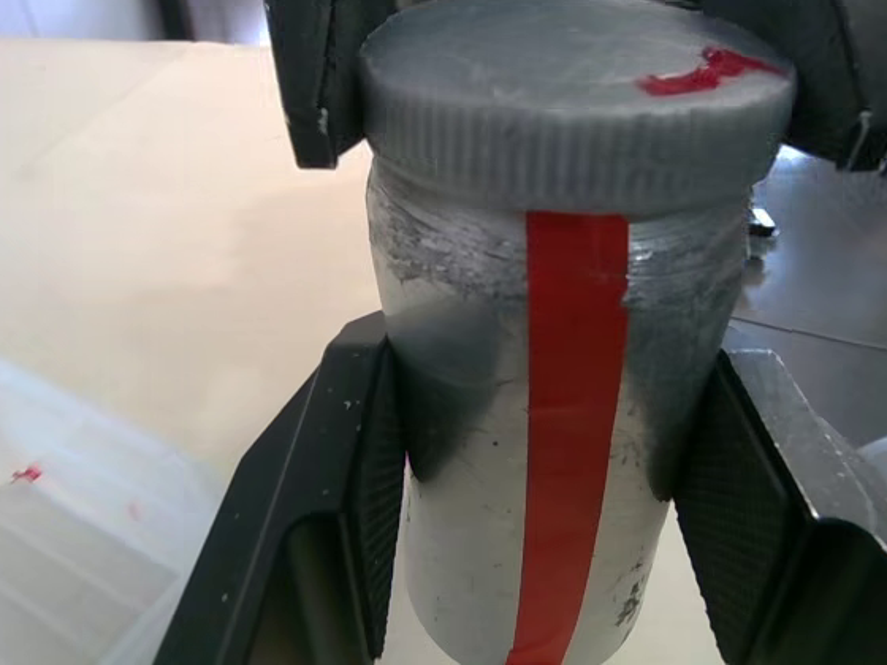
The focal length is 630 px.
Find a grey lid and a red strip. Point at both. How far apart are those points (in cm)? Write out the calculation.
Grey lid: pixel (507, 95), depth ≈ 5.6 cm
Red strip: pixel (726, 64), depth ≈ 6.3 cm
Offset in the image plane ≈ 2.3 cm
Depth offset = 6.3 − 5.6 = 0.7 cm
Total distance = √(offset in the image plane² + depth offset²) = √(2.3² + 0.7²) = 2.4 cm
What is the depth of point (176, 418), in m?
0.22
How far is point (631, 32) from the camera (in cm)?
7.0
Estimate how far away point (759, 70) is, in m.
0.06
